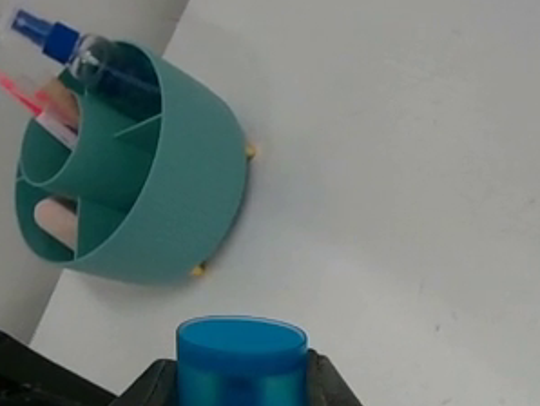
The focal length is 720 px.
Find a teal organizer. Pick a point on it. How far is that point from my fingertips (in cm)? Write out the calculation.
Where the fingertips would meet: at (244, 373), depth ≈ 14.9 cm
Teal organizer: at (154, 183), depth ≈ 39.9 cm
Ahead = object depth - fingertip depth = 39.9 - 14.9 = 25.0 cm
Right of the fingertips ≈ -5.9 cm
Down from the fingertips ≈ -7.3 cm
Straight-line distance = √(ahead² + right² + down²) = √(25.0² + (-5.9)² + (-7.3)²) = 26.7 cm
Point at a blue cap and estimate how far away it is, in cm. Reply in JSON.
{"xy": [240, 365], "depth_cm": 13.4}
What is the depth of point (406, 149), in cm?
41.0
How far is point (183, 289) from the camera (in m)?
0.503
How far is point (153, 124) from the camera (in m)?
0.409
